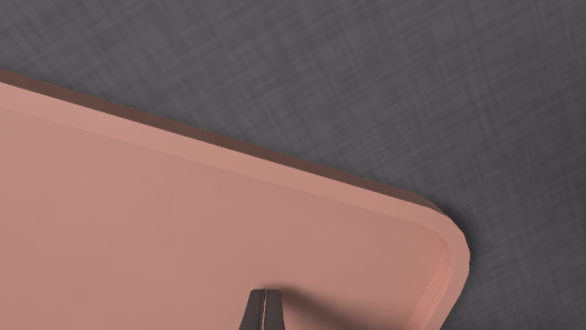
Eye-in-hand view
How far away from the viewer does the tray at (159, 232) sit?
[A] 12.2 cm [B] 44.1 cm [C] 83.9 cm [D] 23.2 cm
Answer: [A] 12.2 cm
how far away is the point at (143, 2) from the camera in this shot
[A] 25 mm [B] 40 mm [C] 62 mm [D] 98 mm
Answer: [D] 98 mm
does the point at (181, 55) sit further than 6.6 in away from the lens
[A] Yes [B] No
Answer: [B] No
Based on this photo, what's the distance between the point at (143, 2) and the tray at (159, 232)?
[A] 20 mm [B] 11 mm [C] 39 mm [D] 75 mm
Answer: [D] 75 mm
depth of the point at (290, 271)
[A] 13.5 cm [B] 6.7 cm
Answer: [A] 13.5 cm
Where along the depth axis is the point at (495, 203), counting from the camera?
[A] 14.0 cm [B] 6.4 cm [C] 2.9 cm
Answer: [A] 14.0 cm
